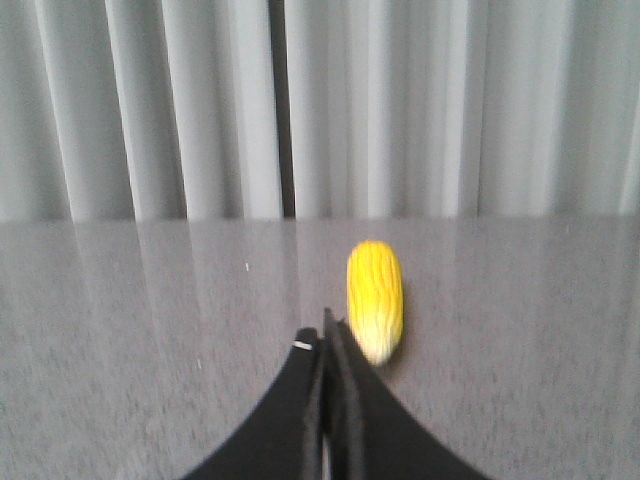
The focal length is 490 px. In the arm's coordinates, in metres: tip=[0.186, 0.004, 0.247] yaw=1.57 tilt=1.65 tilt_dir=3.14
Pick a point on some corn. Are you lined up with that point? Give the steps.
Corn: at (374, 272)
Spot straight below the gripper: below the image
Offset right in the image ≈ 0.038 m
Offset up in the image ≈ 0.305 m
Image right, in the arm's axes = (cos(yaw), sin(yaw)) = (cos(1.57), sin(1.57)) = (0.001, 1.000)
Image up, in the arm's axes = (-sin(yaw), cos(yaw)) = (-1.000, 0.001)
Move = offset right · image right + offset up · image up = 0.038 · (0.001, 1.000) + 0.305 · (-1.000, 0.001) = (-0.305, 0.038) m
Target = tip + move = (0.186, 0.004) + (-0.305, 0.038) = (-0.119, 0.042) m
Distance to move = √((-0.305)² + 0.038²) = 0.307 m
Lined up (within 0.02 m)? 0.307 ≥ 0.02, so no
